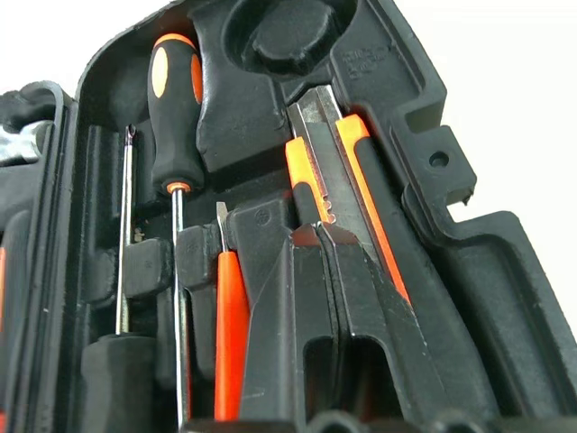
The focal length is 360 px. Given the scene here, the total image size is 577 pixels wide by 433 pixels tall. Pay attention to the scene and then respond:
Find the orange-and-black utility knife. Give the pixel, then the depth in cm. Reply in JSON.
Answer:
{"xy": [335, 166], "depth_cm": 11.8}

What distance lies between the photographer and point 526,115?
12.2 cm

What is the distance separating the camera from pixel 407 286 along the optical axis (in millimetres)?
98

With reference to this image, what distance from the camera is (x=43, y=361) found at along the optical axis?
0.385 feet

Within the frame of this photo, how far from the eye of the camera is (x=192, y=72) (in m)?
0.158

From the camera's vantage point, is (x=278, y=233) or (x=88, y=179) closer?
(x=278, y=233)

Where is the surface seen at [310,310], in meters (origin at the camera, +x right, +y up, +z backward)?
(0.004, -0.016, -0.062)

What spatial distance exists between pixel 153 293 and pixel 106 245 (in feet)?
0.116

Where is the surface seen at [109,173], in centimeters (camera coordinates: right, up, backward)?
(-7.7, 2.0, -15.4)

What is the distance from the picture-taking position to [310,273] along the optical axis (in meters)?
0.070

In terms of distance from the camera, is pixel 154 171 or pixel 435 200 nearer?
pixel 435 200

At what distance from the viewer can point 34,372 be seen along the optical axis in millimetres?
117

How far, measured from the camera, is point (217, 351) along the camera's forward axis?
104mm

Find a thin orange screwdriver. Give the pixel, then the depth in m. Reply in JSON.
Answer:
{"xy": [232, 335], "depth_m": 0.103}

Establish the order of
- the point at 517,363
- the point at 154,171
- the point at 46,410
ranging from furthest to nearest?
the point at 154,171, the point at 46,410, the point at 517,363

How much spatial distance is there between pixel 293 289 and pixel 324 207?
5.1 centimetres

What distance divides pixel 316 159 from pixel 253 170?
26 millimetres

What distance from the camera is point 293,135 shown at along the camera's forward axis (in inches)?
5.11

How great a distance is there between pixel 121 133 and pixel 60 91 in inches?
1.71
